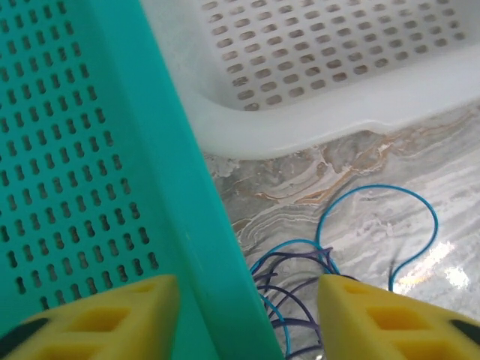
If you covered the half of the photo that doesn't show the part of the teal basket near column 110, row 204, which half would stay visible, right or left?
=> left
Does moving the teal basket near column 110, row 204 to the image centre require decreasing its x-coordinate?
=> no
